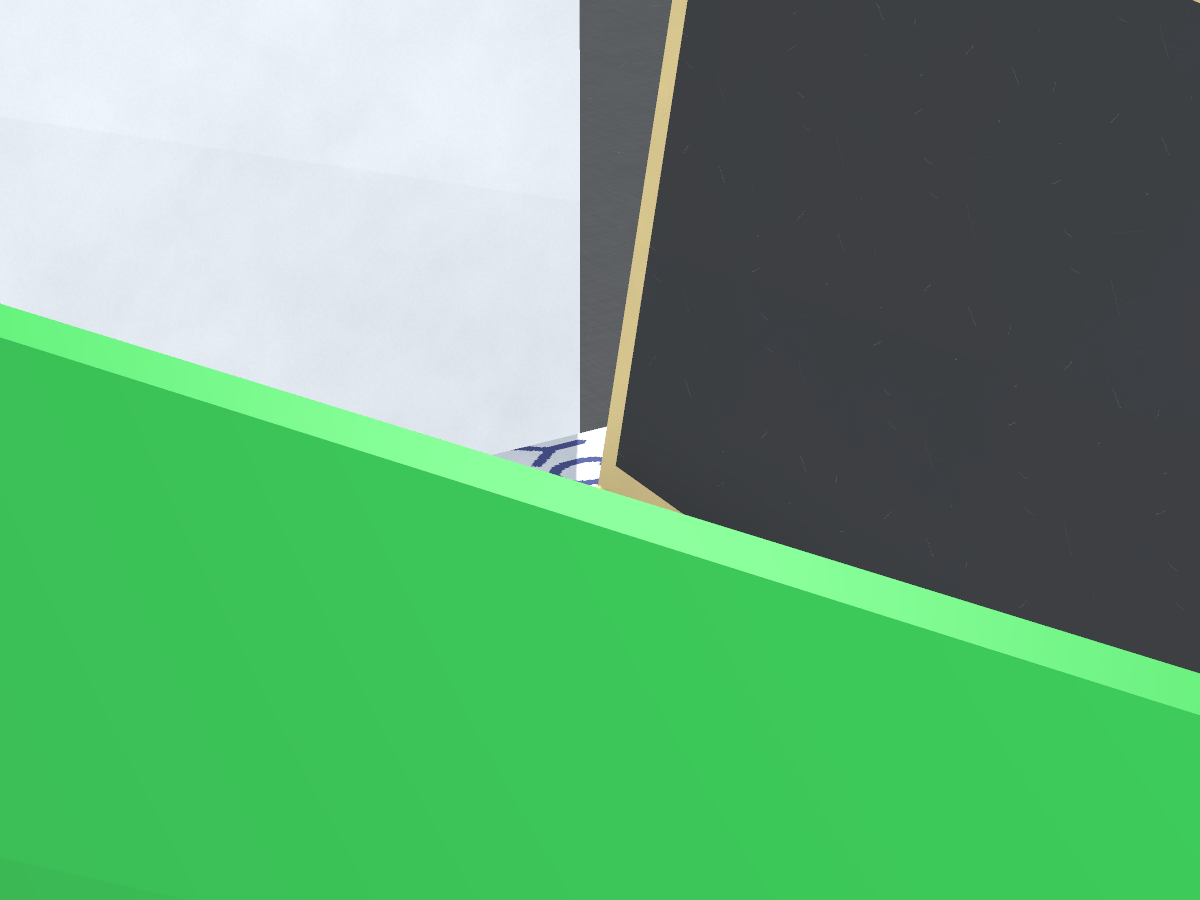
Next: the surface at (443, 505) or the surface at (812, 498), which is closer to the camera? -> the surface at (443, 505)
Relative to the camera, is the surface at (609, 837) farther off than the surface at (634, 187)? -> nope
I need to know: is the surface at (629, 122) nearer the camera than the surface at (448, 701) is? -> nope
